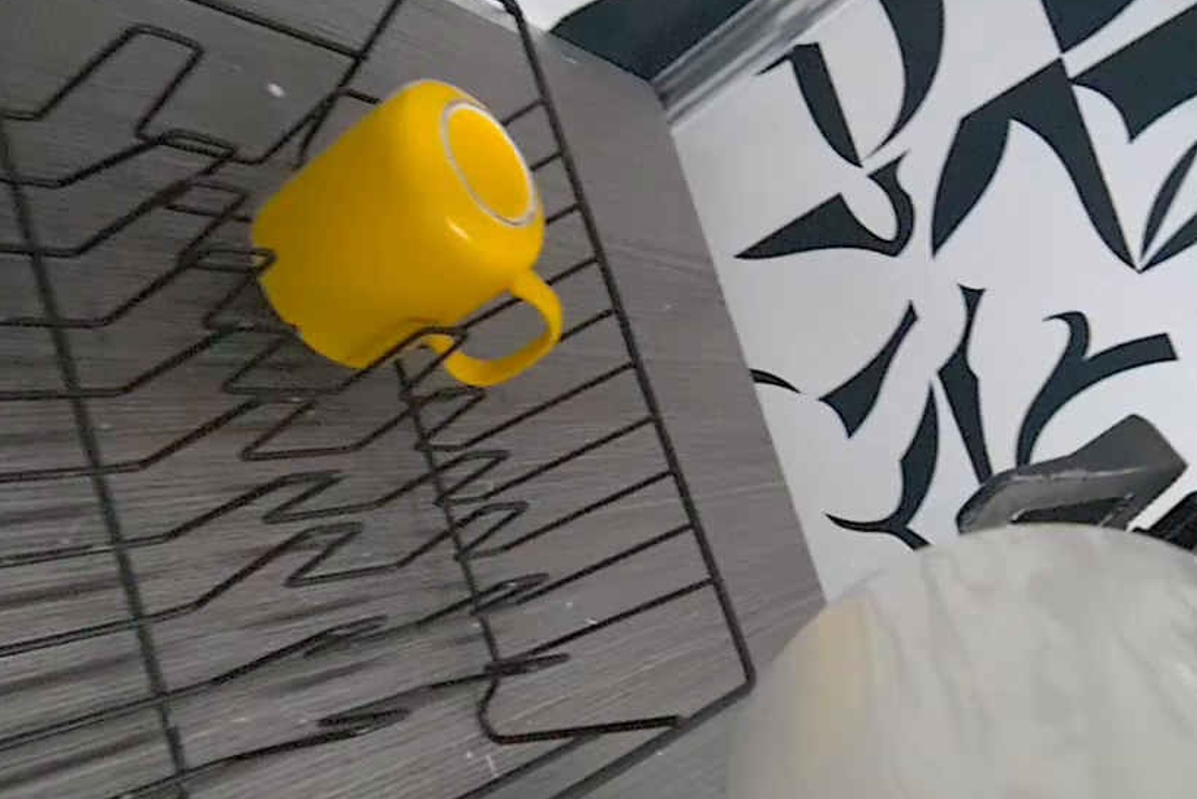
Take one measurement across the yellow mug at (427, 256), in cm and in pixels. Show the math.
Physical size ≈ 11.3 cm
Edges: (315, 349), (529, 173)
Apparent size = √((529 − 315)² + (349 − 173)²) = 277 px
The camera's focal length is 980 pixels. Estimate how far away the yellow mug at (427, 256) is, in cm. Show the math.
Depth = focal length × physical size ÷ apparent size = 980 × 11.3 ÷ 277 = 40.0 cm
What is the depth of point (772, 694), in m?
0.118
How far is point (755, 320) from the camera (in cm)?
87.7
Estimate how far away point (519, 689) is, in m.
0.493
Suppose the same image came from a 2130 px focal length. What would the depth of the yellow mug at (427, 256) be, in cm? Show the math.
Depth = focal length × physical size ÷ apparent size = 2130 × 11.3 ÷ 277 = 86.9 cm
